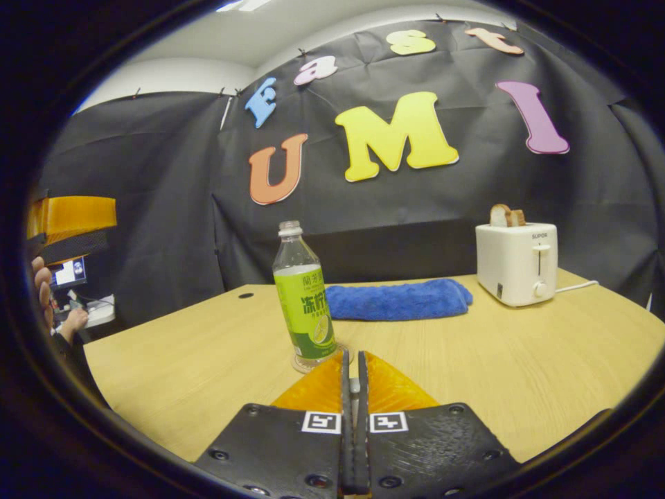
- point (399,223) or point (487,210) farther away: Point (399,223)
- closer to viewer point (445,189) vs point (364,129): Point (445,189)
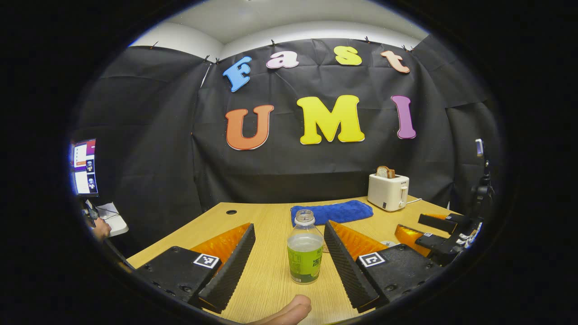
- point (273,176) or point (315,250) farther away: Point (273,176)
- closer to viewer point (178,189) vs point (207,99): Point (178,189)
